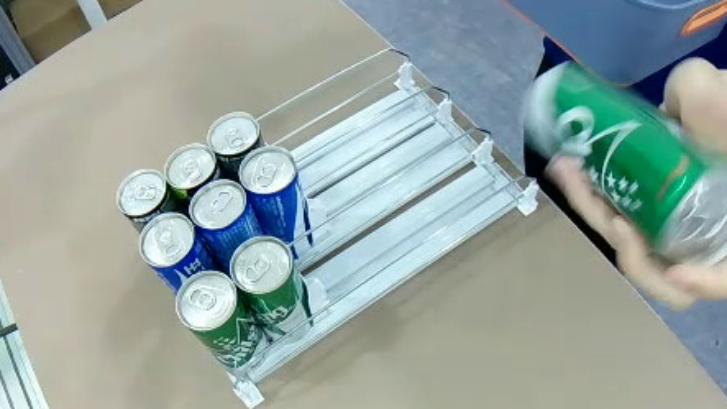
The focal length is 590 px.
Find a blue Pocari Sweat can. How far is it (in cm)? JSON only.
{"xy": [269, 183], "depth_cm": 49.9}
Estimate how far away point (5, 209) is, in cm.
65.5
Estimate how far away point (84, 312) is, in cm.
59.9
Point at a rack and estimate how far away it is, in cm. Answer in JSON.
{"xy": [401, 176], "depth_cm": 66.0}
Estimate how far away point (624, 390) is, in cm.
56.5
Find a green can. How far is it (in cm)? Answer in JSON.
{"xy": [207, 306], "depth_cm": 45.1}
